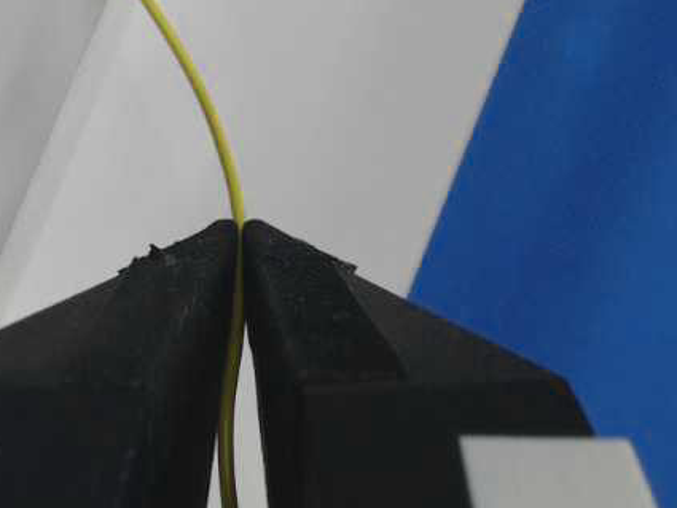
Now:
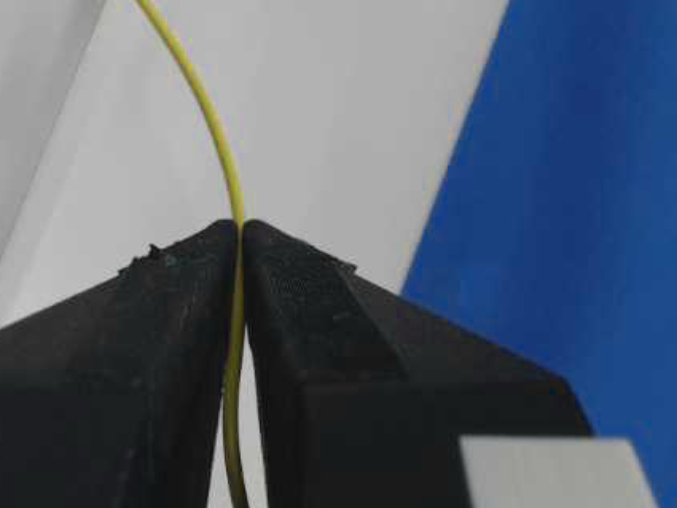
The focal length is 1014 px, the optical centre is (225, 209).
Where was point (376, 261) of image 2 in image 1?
[477, 9]
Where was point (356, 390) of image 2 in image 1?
on the gripper
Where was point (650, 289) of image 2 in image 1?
out of view
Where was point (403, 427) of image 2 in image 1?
on the gripper
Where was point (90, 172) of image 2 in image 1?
out of view
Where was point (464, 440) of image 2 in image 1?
on the gripper
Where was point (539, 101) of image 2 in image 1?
out of view
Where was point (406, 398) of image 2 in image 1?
on the gripper
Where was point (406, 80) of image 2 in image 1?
out of view
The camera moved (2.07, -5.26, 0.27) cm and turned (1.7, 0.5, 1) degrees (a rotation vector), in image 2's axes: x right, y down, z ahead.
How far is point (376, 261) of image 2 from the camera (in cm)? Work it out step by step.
Same point in image 1: (477, 9)
Lens distortion: small
Without the rotation = (477, 9) rotated by (-1.7, -0.5, -1) degrees = (463, 36)
Parallax in y = 36 - 261 = -225 px
Pixels from centre = 36 - 209 = -173 px
Depth = (focal length * move down - pixels from centre * move ahead) / parallax = (1014 * (-5.26) - (-173) * 0.27) / (-225) = (-5333.64 - (-46.71)) / (-225) = -5286.93 / (-225) = 23.5 cm
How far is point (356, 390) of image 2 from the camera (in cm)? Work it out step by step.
Same point in image 1: it moves with the camera, so can't triangulate
Estimated depth ≈ 7.6 cm
